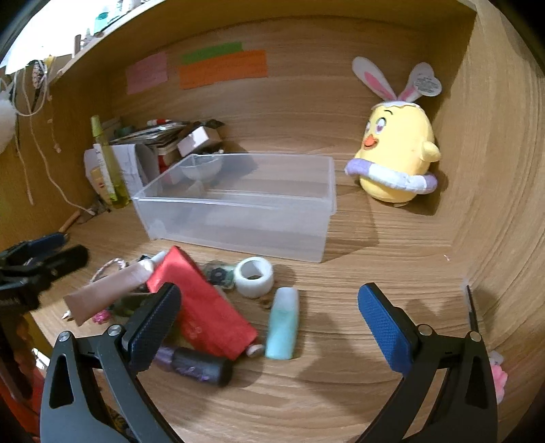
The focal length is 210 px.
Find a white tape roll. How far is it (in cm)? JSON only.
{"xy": [260, 268], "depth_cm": 21.6}
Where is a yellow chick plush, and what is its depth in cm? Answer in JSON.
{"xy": [396, 154], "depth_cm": 25.0}
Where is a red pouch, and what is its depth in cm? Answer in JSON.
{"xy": [208, 322], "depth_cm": 16.4}
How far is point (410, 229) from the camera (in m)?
0.267
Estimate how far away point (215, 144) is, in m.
0.440
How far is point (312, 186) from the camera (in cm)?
34.4
